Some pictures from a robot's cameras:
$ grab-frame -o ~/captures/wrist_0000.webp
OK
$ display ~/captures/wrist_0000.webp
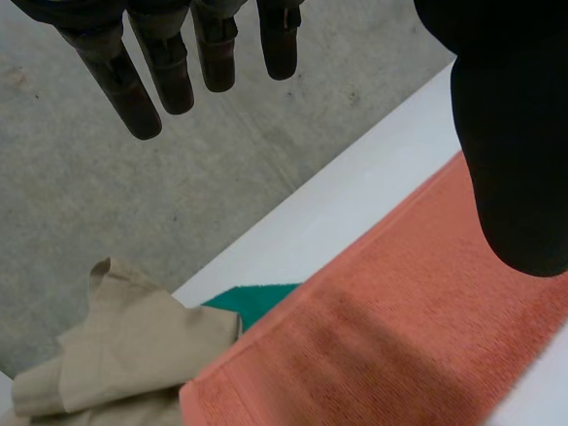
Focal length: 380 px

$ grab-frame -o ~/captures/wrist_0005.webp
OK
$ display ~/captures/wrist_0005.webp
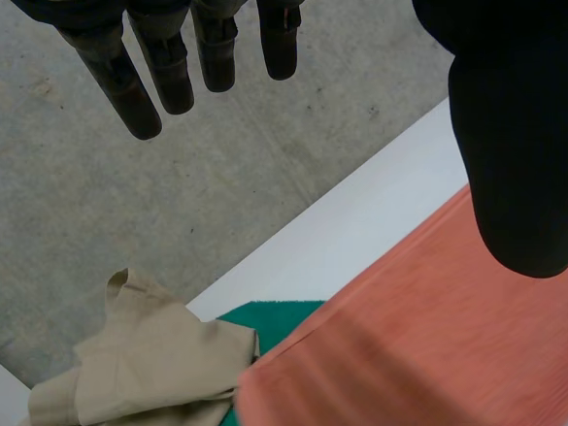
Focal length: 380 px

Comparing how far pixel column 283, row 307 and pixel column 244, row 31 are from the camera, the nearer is pixel column 283, row 307.
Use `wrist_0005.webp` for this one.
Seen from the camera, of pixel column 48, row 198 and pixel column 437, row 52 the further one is pixel column 437, row 52.
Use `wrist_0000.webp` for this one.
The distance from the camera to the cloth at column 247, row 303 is 41.4 centimetres.
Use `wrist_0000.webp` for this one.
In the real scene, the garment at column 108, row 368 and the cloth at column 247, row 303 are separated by 14.6 centimetres, point to point.
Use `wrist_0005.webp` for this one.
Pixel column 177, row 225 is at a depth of 66.1 centimetres.
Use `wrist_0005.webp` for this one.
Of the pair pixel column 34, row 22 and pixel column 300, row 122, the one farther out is pixel column 300, row 122.
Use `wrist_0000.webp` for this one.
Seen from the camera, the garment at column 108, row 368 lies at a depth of 34.6 centimetres.
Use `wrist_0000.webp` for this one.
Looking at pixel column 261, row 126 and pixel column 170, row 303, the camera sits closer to pixel column 170, row 303.
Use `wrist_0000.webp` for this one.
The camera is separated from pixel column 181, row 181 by 66.4 centimetres.
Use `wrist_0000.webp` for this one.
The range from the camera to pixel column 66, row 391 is 33.1 centimetres.
